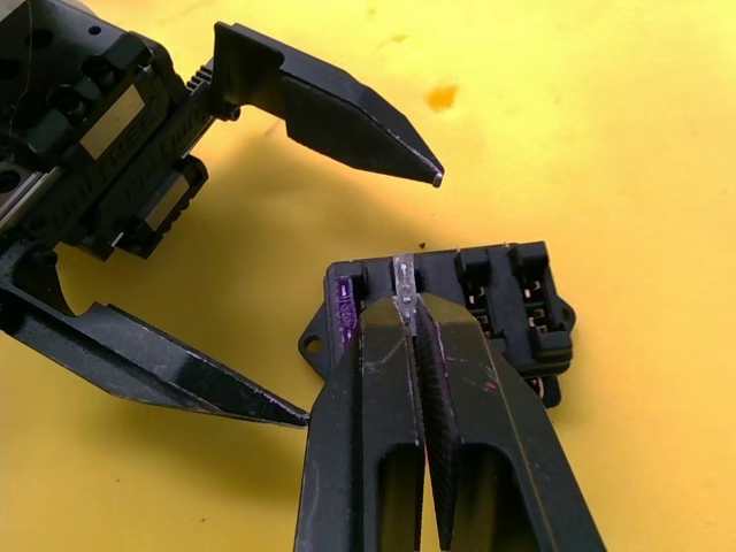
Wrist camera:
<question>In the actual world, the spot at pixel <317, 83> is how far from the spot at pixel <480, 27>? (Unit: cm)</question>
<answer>10.5 cm</answer>
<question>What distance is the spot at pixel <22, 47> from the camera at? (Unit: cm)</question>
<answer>9.6 cm</answer>
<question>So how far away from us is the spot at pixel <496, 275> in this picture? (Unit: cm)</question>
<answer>13.1 cm</answer>
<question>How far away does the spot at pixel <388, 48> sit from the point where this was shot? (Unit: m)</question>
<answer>0.188 m</answer>
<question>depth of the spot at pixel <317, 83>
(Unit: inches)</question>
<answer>4.9 in</answer>
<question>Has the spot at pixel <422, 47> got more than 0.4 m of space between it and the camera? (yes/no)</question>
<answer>no</answer>
